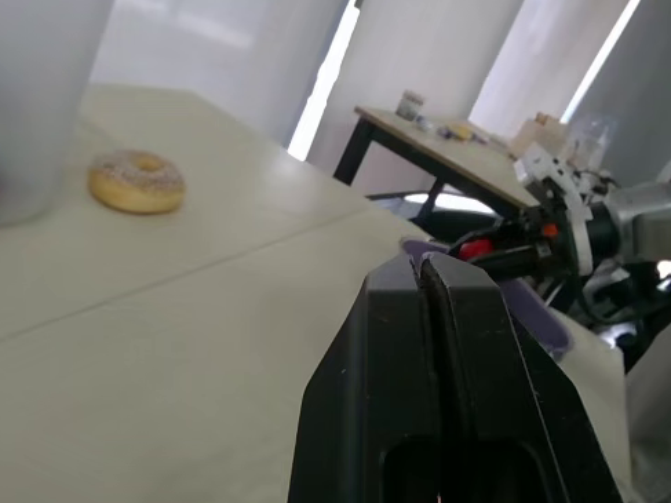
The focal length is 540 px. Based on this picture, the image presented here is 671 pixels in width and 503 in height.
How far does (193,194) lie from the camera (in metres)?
0.570

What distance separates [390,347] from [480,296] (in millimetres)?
17

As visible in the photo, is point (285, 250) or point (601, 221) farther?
point (285, 250)

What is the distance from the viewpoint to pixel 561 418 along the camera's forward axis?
6.1 cm

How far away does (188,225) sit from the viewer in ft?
1.678

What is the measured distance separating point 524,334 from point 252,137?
30.24 inches

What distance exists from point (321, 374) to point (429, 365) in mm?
15

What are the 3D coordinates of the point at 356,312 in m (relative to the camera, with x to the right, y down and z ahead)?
(0.003, 0.008, 0.075)

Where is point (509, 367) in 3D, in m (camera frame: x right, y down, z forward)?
(0.021, 0.014, 0.064)

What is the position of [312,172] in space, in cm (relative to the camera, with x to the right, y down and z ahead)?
(-3.3, -11.3, 78.0)

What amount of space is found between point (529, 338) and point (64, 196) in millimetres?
476

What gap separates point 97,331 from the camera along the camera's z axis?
347 millimetres

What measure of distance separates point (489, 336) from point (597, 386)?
1.827ft

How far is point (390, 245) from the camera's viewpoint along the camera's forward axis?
670 mm

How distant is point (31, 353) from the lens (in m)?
0.312

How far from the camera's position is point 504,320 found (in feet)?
0.231

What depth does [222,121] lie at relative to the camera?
798 mm

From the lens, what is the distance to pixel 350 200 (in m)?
0.751

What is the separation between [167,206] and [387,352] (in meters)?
0.473
